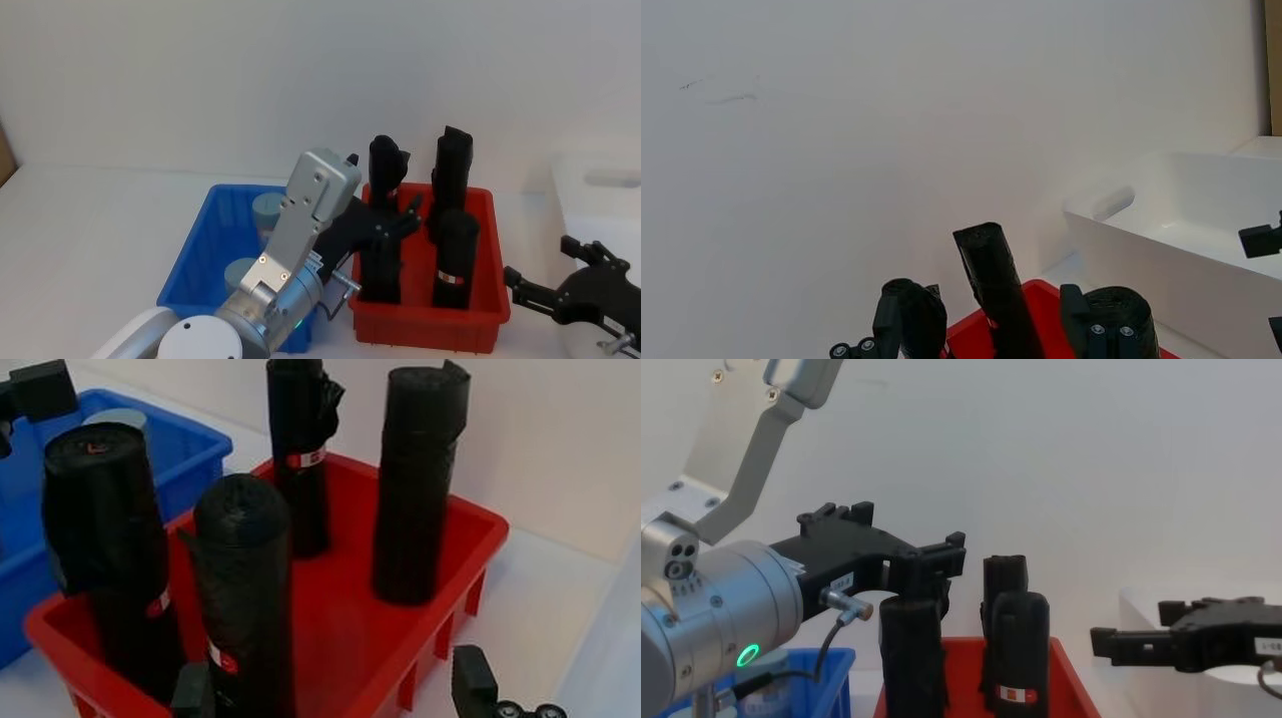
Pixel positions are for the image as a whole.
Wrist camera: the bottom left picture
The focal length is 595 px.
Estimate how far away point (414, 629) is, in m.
0.305
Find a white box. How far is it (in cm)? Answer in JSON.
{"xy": [639, 599], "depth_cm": 37.8}
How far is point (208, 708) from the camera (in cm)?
15.1
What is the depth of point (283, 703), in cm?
28.2
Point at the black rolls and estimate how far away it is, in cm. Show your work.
Position in the image: (248, 616)
Edges: (206, 631), (291, 627)
Span in pixels = √((291 − 206)² + (631 − 627)²) = 85 px
Actual span ≈ 3.7 cm
Depth = focal length × actual span ÷ span in pixels = 595 × 3.7 ÷ 85 = 25.9 cm
